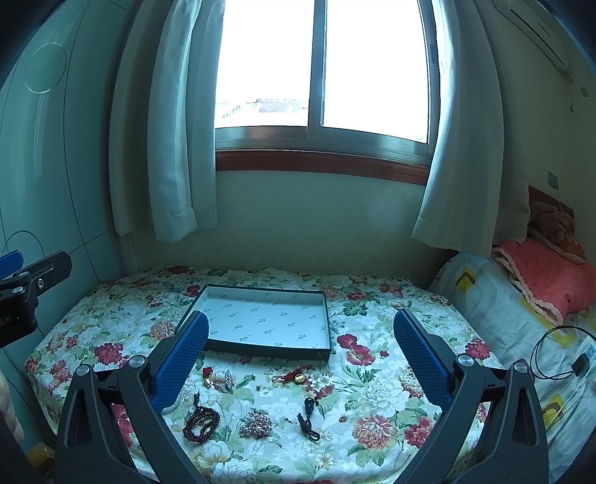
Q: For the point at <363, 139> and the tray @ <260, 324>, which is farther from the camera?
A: The point at <363, 139>
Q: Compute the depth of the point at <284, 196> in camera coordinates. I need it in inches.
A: 30.1 inches
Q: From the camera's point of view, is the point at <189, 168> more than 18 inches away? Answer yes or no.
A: Yes
